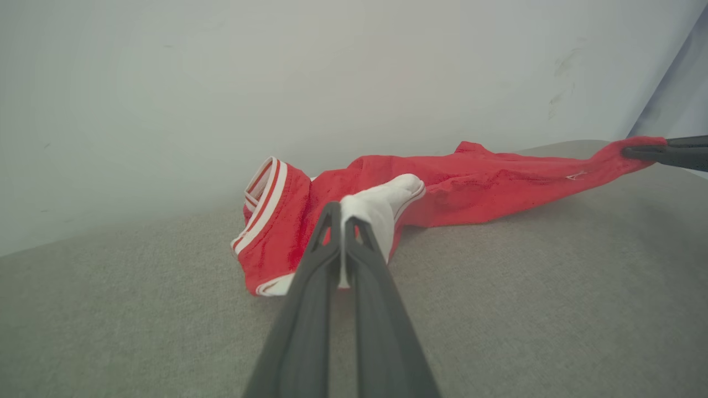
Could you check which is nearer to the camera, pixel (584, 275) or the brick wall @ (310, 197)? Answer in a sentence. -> I can't spot any brick wall.
Which is at a greater distance from the camera, pixel (468, 207) or pixel (468, 375)? Answer in a sentence. -> My answer is pixel (468, 207).
Where in the image do you see a pale wall, and how far from the camera (in mm)? -> (332, 83), 475 millimetres
